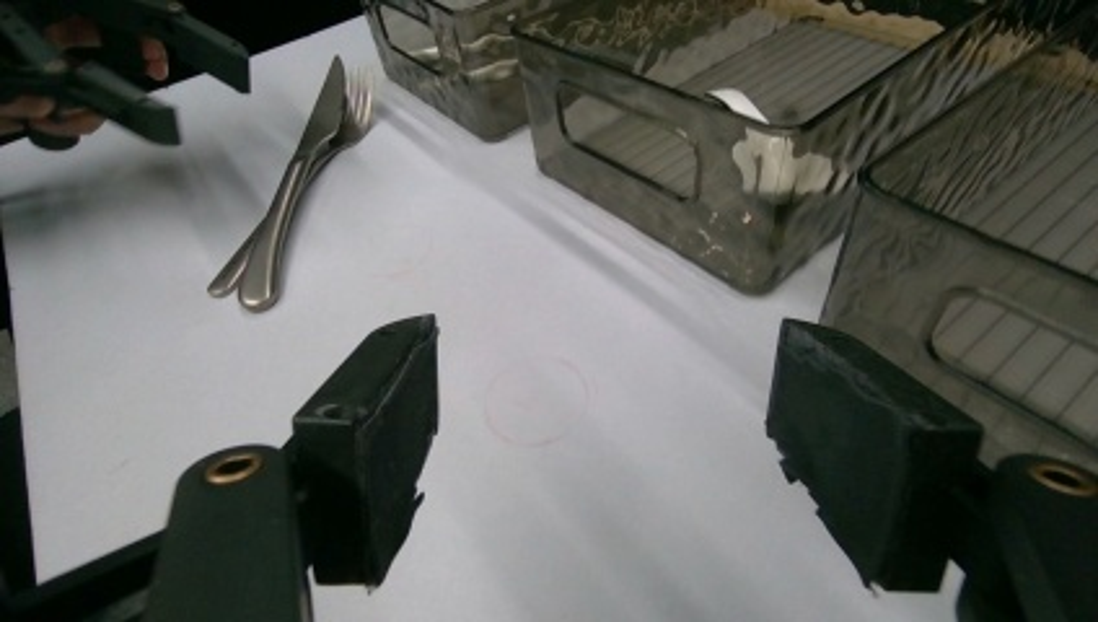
### In the wrist camera image, does the faint pencilled circle at 539,395 need to be moved right or left to be at the utensil handle at 260,276?
left

### With the fork at 356,120 as the reference, is the faint pencilled circle at 539,395 down or up on screen?
down

### Left or right: which way does the fork at 356,120 travel to reach the faint pencilled circle at 539,395 in this shot?
right

### Measured from the camera, is the faint pencilled circle at 539,395 farther or closer than the fork at 356,120?
closer

### Is the faint pencilled circle at 539,395 narrow enough relative to a 0.072 metres gripper opening? Write 1 for yes and 0 for no.
1

